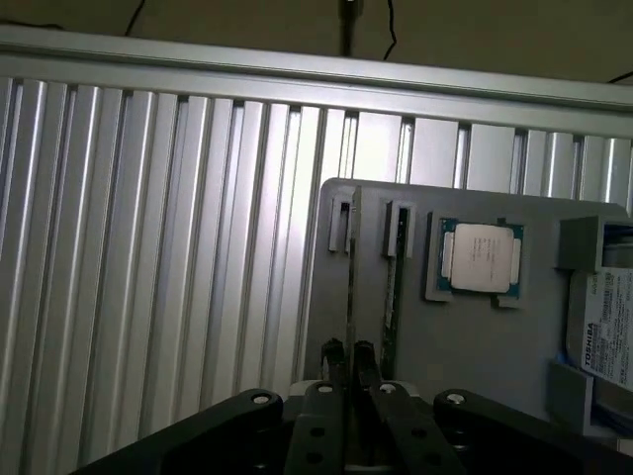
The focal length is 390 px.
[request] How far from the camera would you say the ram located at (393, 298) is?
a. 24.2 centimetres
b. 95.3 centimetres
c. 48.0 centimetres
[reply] a.
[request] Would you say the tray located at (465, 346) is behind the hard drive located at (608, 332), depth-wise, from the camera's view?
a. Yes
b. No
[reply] a.
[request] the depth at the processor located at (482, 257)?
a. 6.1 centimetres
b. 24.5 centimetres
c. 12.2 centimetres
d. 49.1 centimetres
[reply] b.
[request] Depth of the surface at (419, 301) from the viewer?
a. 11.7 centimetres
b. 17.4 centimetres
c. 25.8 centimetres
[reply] c.
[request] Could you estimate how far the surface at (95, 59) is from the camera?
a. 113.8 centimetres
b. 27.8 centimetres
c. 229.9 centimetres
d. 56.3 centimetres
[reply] b.
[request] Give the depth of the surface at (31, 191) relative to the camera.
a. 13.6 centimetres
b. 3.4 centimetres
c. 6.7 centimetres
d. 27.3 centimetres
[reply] d.
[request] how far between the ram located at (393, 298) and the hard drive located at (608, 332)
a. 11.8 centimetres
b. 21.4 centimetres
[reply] a.
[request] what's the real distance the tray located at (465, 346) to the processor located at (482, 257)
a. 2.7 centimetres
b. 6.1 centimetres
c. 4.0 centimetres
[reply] b.
